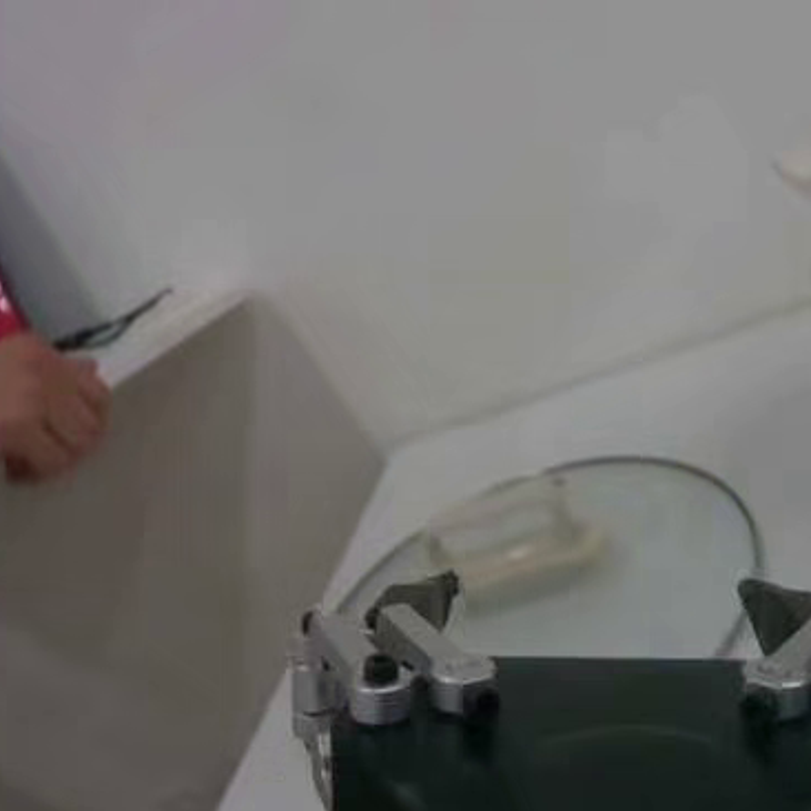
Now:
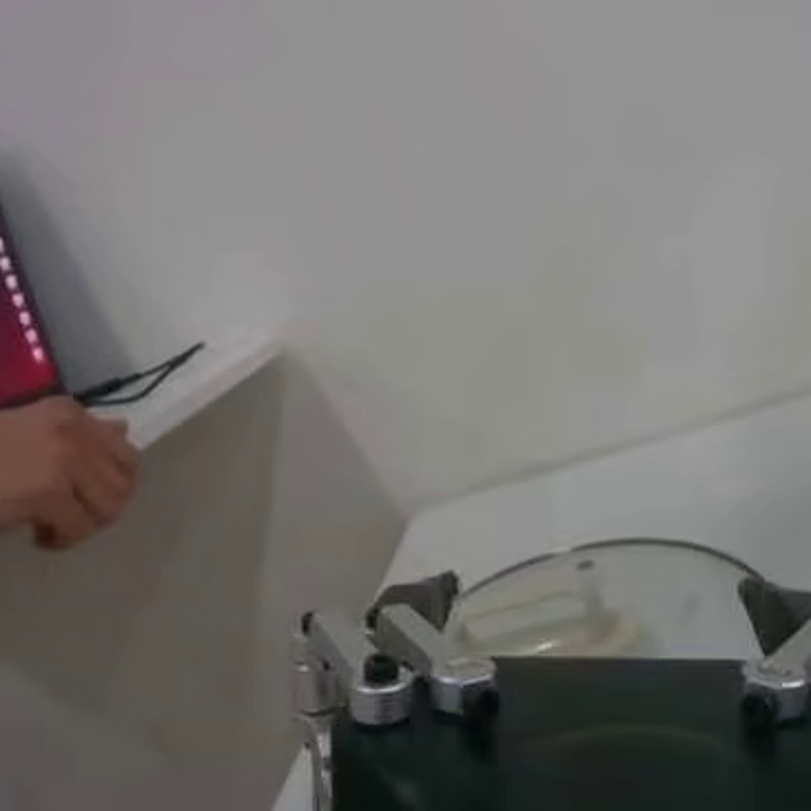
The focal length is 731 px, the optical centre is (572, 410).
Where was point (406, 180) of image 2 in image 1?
[365, 113]
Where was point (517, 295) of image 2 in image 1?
[483, 228]
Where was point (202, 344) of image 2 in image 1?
[170, 289]
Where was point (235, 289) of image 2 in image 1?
[200, 232]
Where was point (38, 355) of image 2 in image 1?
[3, 306]
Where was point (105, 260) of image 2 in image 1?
[65, 207]
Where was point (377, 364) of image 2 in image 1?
[347, 303]
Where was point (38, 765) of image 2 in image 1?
[41, 714]
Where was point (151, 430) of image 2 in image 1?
[121, 369]
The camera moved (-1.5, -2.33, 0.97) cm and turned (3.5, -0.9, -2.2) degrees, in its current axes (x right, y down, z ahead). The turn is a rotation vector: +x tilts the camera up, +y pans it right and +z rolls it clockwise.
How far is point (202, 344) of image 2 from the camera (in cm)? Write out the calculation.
In image 1: (170, 289)
Lens distortion: small
Corrected for the turn = (170, 289) rotated by (-3.5, 0.9, 2.2) degrees = (192, 320)
Parallax in y = 320 - 344 = -24 px
Pixels from centre = 320 - 410 = -90 px
Depth = (focal length · move down - pixels from centre · move ahead) / parallax = (731 · (-2.33) - (-90) · 0.97) / (-24) = (-1703.23 - (-87.3)) / (-24) = -1615.93 / (-24) = 67.3 cm
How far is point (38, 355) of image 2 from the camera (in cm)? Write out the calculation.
In image 1: (3, 306)
Lens distortion: too large to triangulate
Depth ≈ 61.5 cm
